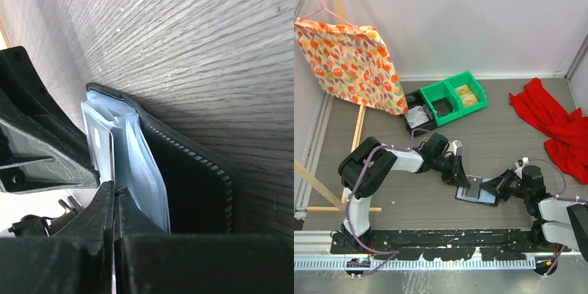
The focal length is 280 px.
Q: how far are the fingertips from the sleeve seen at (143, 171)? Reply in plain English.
Straight-line range from the fingertips to the sleeve seen at (143, 171): 2.9 cm.
